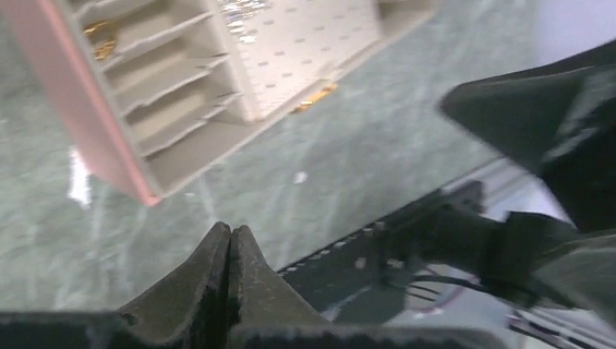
range to the spot at (285, 249): 39 cm.
range to the spot at (374, 175): 46 cm.
range to the spot at (378, 220): 48 cm.
range to the spot at (329, 118): 39 cm.
range to the spot at (427, 170): 52 cm.
